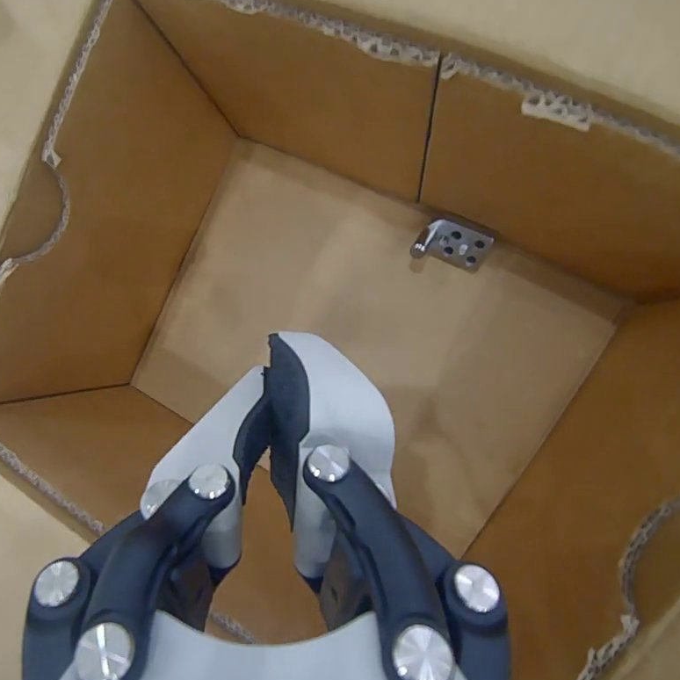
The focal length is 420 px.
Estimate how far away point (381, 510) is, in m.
0.080
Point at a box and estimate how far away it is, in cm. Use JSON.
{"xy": [129, 184], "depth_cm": 25.3}
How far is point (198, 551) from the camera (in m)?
0.085
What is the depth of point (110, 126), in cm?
22.1
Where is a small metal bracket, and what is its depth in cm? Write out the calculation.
Location: (455, 242)
Edges: (420, 235), (488, 251)
Apparent size = √((488 - 420)² + (251 - 235)²) = 70 px
Physical size ≈ 4.6 cm
Depth = focal length × physical size / apparent size = 420 × 4.6 / 70 = 27.6 cm
